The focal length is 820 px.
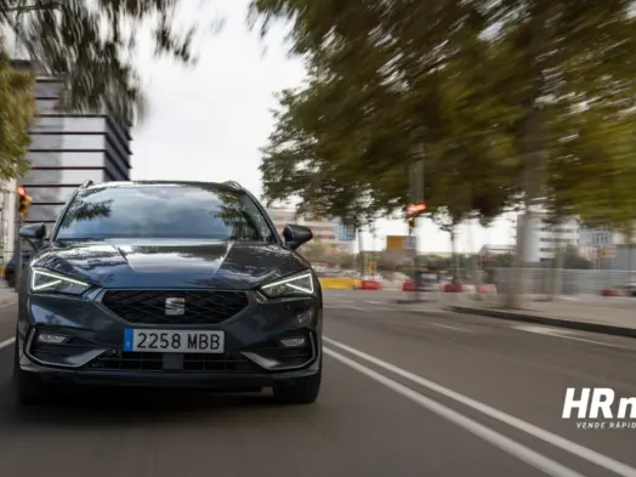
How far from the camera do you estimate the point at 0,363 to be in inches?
316

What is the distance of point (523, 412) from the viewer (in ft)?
19.1

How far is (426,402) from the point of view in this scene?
6080mm

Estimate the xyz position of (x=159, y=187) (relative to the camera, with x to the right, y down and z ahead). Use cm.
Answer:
(-131, -42, 676)

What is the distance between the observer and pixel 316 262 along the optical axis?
42367mm

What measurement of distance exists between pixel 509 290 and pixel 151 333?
19393mm

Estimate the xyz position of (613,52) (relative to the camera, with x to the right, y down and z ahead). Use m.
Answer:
(4.73, -2.97, 13.09)

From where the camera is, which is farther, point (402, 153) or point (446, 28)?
point (402, 153)

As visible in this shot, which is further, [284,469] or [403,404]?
[403,404]

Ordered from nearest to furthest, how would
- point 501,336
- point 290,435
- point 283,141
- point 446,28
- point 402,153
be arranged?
point 290,435
point 446,28
point 501,336
point 402,153
point 283,141

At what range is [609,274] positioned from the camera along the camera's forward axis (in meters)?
44.1

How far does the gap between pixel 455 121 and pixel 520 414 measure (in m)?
12.2

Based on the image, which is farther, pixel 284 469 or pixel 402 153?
pixel 402 153

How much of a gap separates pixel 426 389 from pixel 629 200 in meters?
19.6

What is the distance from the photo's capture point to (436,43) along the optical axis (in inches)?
471

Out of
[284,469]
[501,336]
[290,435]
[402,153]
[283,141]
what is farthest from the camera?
[283,141]

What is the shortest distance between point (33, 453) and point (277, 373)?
146 cm

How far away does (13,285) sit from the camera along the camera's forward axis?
96.4ft

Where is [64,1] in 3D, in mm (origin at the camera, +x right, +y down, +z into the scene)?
(-2768, -2588, 8992)

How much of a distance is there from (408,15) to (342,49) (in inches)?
69.4

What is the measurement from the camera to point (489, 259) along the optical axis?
145 feet

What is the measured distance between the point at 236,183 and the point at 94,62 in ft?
10.9

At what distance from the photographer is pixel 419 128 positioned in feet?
55.4
